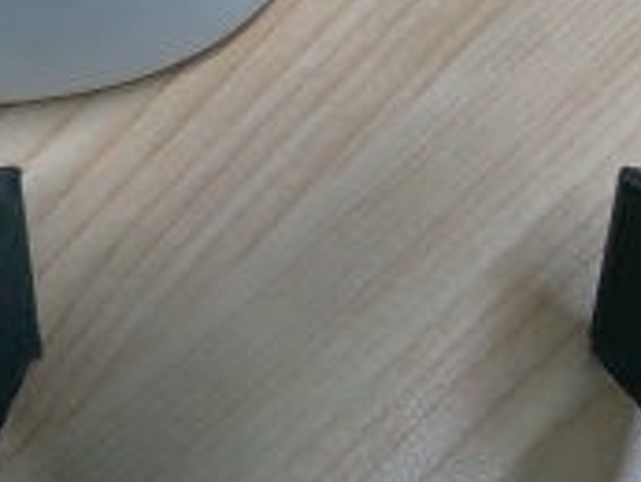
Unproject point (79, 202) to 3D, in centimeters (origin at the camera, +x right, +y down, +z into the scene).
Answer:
(-3.3, -0.5, 10.7)

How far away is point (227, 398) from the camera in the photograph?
9.8 cm

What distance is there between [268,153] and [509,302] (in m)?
0.038

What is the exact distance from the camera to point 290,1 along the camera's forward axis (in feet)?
0.410

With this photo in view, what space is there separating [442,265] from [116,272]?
43 mm

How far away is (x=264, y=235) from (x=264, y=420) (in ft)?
0.081

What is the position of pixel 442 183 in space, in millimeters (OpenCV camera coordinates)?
(17, -8, 113)

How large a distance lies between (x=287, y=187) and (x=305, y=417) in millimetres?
32

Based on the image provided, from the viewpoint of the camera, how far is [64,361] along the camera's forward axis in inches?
3.84

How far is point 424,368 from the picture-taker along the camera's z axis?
0.102 metres

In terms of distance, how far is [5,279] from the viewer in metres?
0.073

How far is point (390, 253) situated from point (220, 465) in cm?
3.5

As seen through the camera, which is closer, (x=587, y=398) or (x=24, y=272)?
(x=24, y=272)

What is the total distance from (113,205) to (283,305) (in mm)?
27

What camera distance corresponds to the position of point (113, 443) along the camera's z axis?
0.308ft

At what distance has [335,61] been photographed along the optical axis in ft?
0.396

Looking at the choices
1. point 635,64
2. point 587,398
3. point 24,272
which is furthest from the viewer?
point 635,64

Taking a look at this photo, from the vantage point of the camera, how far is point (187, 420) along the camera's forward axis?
0.315 feet

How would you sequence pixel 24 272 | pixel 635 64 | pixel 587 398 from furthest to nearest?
1. pixel 635 64
2. pixel 587 398
3. pixel 24 272

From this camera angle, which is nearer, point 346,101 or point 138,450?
point 138,450

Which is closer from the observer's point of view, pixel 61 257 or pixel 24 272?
pixel 24 272

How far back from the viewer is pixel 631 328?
2.92 inches

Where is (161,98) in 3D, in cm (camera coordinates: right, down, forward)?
(-2.3, -2.1, 11.5)
